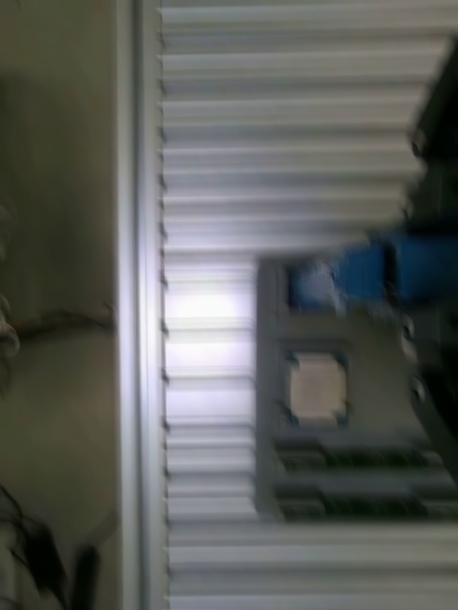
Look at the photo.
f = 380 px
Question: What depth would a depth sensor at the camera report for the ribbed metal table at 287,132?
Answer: It's 0.305 m away.

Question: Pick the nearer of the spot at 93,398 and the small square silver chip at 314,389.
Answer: The small square silver chip at 314,389, by the look of it.

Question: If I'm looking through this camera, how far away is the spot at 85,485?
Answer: Maybe 1.153 m.

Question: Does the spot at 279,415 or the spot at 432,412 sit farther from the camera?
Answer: The spot at 279,415 is farther.

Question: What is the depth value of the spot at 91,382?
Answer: Somewhere near 1.154 m.

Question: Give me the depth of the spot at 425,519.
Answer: I'd say 0.269 m.

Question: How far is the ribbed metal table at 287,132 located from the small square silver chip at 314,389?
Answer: Just about 0.206 m.

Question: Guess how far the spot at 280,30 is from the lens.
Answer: The camera is 0.308 m from the spot at 280,30.

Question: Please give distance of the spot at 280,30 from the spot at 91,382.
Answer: Just about 1.078 m.

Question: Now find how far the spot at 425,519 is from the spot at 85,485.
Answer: 1.140 m or so.

